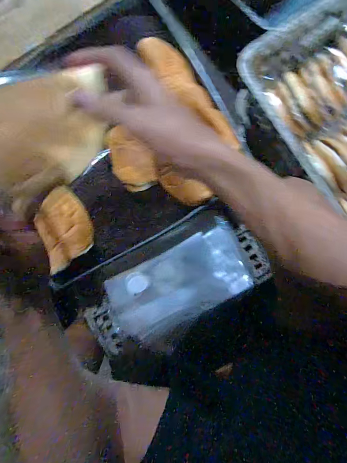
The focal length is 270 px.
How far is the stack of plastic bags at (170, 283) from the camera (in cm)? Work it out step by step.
Edge pixels: (111, 324), (241, 250)
Actual span ≈ 29.2 cm
Span in the image = √((241 − 111)² + (324 − 250)²) = 150 px
Distance from the camera = focal length × actual span / span in the image = 270 × 29.2 / 150 = 52.6 cm
